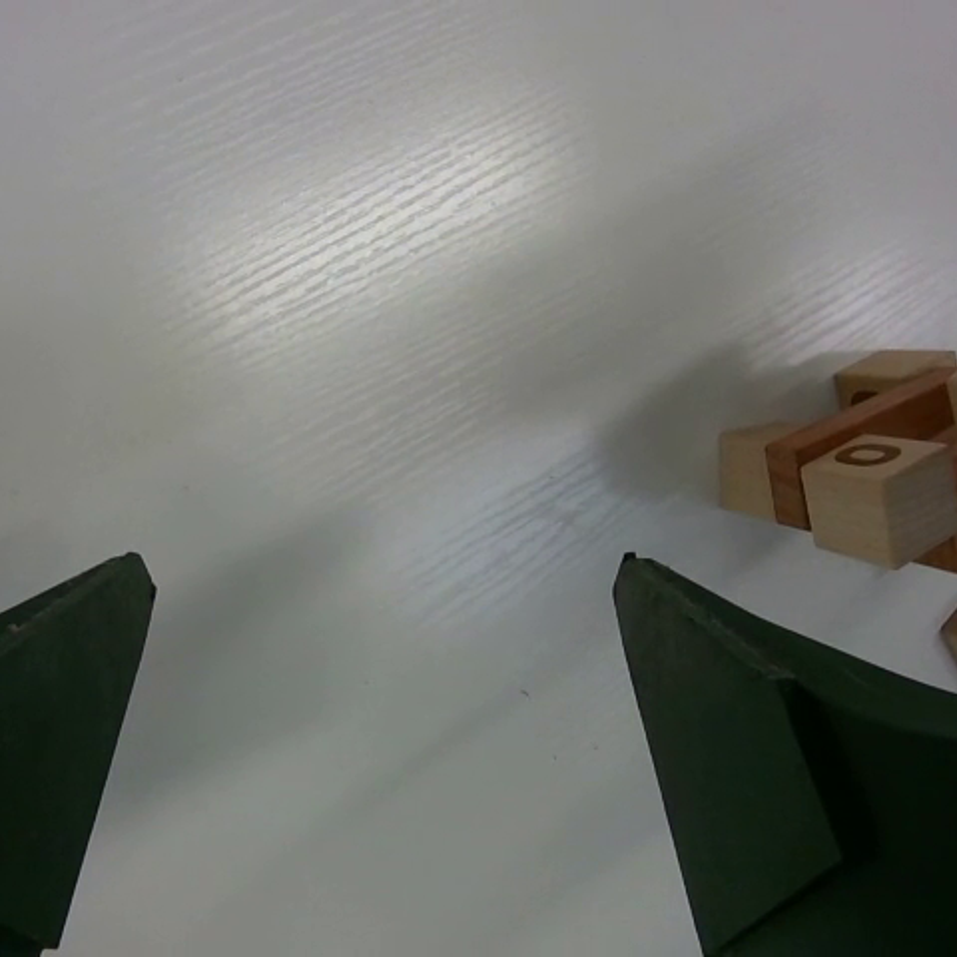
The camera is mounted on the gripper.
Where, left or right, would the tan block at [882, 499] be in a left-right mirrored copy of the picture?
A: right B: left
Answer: B
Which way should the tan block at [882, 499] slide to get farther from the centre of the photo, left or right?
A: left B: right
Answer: B
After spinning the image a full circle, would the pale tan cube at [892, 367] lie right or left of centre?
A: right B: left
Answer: A
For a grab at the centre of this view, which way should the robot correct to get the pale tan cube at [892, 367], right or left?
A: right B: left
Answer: A
